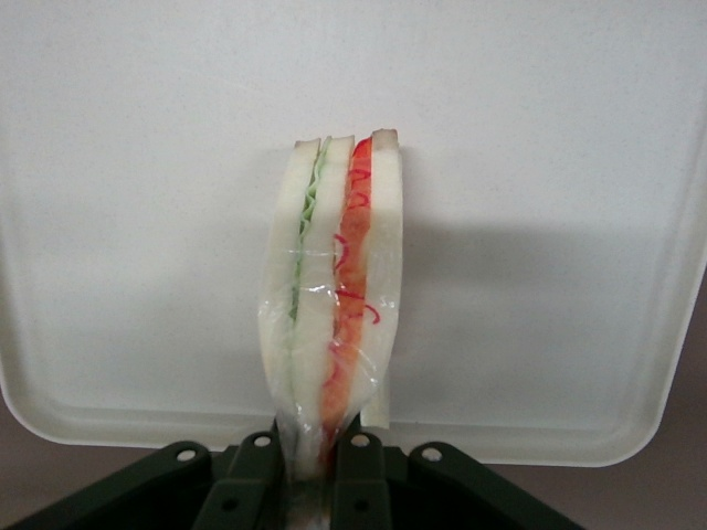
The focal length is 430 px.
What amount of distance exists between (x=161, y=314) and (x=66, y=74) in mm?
128

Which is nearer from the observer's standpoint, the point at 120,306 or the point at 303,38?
the point at 303,38

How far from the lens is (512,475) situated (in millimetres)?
269

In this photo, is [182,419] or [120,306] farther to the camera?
[182,419]

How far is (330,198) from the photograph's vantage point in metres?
0.174

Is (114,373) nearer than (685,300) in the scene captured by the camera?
No

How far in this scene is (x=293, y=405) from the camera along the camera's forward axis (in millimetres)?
136

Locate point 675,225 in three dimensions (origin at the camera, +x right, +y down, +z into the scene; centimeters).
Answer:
(16.7, -2.4, 22.2)

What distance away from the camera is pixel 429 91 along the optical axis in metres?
0.206

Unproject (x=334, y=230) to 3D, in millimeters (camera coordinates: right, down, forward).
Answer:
(-8, -16, 164)

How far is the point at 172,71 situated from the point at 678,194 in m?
0.260

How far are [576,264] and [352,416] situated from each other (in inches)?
6.38

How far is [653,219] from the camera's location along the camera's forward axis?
22.2cm

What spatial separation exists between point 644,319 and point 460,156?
5.50 inches

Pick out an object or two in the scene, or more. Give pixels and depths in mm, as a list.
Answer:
- tray (134, 277): 235 mm
- sandwich (334, 299): 148 mm

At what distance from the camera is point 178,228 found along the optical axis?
0.227m

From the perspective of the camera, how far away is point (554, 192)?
0.718 ft

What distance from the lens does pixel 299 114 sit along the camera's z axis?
21.0cm
